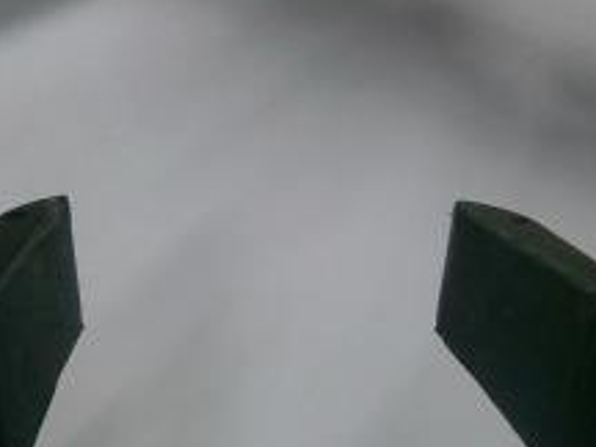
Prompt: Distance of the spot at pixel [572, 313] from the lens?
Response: The camera is 8.1 cm from the spot at pixel [572, 313].

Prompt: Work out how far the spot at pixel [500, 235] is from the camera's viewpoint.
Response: Maybe 9.6 cm.

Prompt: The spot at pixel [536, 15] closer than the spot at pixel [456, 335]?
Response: nope

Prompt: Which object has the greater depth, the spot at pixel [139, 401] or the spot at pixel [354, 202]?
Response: The spot at pixel [354, 202] is the more distant one.

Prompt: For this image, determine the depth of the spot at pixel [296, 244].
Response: Its depth is about 19.5 cm.

